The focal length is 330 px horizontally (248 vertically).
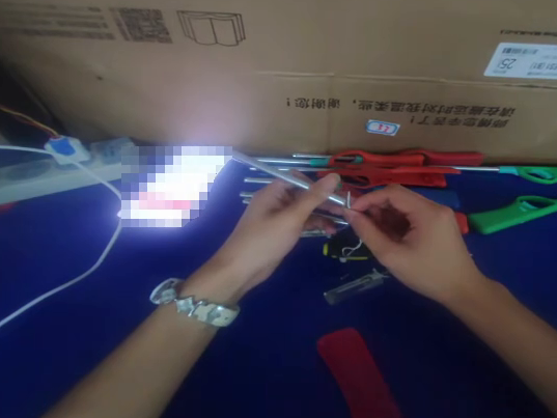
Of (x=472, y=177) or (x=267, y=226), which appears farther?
(x=472, y=177)

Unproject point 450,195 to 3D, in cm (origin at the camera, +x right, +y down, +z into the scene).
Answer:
(21.4, -1.9, 38.8)

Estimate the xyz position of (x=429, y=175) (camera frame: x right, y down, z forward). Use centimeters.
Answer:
(19.9, -5.5, 41.0)

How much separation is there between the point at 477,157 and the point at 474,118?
0.086 m

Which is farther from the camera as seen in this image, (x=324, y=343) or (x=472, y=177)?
(x=472, y=177)

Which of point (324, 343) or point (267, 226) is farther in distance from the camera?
point (324, 343)

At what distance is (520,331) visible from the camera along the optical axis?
223 millimetres

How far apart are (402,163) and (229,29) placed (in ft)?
0.963

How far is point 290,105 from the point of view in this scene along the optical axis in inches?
15.51

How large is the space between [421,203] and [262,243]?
12.5 cm

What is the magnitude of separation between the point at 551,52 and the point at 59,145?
0.569m

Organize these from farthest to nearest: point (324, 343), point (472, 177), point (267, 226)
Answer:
point (472, 177)
point (324, 343)
point (267, 226)

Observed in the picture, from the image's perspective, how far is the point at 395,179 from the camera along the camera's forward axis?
40.7cm

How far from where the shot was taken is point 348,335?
30.2cm

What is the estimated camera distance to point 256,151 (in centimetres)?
49.3

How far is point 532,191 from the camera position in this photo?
0.385 m

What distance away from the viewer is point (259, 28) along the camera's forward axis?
29.9cm

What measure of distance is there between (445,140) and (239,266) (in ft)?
1.116

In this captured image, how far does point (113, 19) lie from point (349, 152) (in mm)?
319

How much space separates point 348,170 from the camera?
0.422 m

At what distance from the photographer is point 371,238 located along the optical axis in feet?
0.855

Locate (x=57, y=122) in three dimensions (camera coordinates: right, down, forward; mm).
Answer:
(-286, -154, 483)

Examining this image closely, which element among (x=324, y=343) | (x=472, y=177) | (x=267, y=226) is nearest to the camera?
(x=267, y=226)
